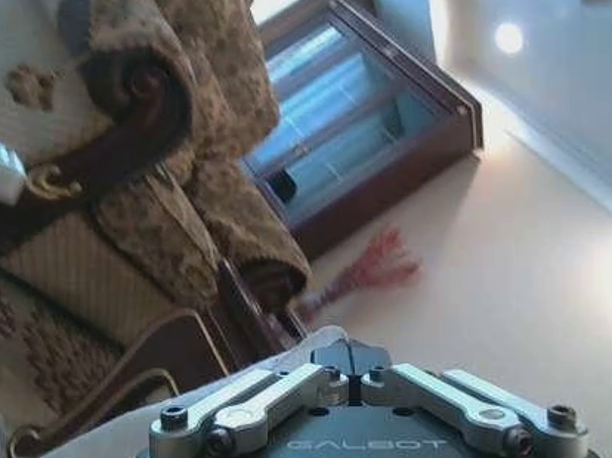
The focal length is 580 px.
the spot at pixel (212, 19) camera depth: 1.87 m.
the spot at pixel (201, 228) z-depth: 1.69 m.
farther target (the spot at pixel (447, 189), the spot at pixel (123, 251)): The spot at pixel (447, 189).
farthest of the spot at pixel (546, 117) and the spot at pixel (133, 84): The spot at pixel (546, 117).
